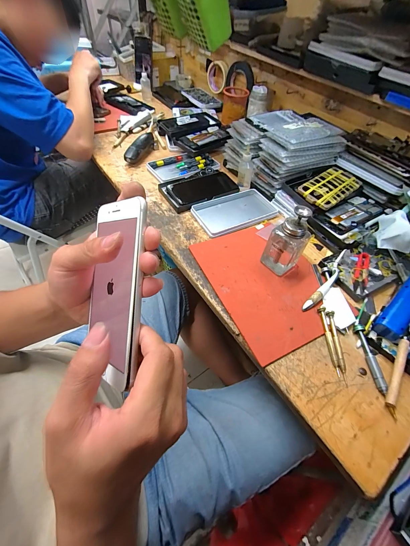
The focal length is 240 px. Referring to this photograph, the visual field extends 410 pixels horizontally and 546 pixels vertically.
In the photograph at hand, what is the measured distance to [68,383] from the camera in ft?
0.494

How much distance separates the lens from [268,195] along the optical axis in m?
0.571

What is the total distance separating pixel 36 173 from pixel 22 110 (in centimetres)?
21.6

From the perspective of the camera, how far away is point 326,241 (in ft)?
1.609

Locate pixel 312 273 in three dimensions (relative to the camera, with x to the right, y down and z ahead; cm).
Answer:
(19.8, 0.2, 43.6)

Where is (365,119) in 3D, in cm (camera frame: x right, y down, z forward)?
(38.2, -36.6, 56.4)

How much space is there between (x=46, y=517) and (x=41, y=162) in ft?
2.898

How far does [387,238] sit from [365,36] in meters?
0.375

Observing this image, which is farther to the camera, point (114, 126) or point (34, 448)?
point (114, 126)

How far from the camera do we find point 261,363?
13.12 inches

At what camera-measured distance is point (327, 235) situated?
1.604 ft

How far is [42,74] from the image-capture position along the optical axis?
77.2 cm

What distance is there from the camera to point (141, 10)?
101.8cm

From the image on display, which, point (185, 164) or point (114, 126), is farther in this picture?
point (114, 126)

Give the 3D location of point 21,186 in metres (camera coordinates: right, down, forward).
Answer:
(-0.527, -0.247, 0.678)

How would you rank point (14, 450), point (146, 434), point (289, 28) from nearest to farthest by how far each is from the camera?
point (146, 434)
point (14, 450)
point (289, 28)

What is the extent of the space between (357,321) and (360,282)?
8.5 cm

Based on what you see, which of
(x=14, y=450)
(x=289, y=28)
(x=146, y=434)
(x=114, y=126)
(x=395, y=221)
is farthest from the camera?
(x=114, y=126)

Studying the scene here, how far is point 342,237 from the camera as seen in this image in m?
0.472

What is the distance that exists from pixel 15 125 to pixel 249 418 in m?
0.786

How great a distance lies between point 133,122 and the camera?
755 mm
